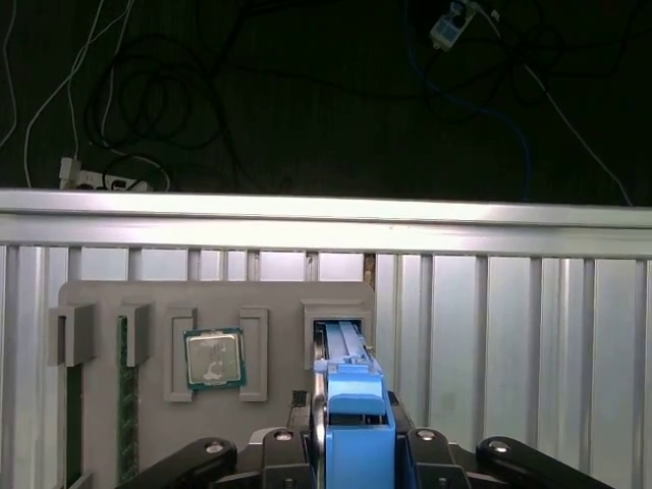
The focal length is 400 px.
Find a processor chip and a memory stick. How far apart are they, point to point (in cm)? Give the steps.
Processor chip: pixel (215, 359), depth ≈ 25.2 cm
Memory stick: pixel (127, 409), depth ≈ 24.9 cm
Offset across the image ≈ 6.2 cm
Depth offset = 25.2 - 24.9 = 0.3 cm
Straight-line distance = √(offset across the image² + depth offset²) = √(6.2² + 0.3²) = 6.2 cm
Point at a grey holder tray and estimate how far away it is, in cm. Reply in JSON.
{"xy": [153, 302], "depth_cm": 25.9}
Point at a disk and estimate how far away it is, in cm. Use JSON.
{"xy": [358, 413], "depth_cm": 12.5}
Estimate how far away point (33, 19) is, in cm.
110.0
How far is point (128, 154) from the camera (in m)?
1.103
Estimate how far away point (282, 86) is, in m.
1.121
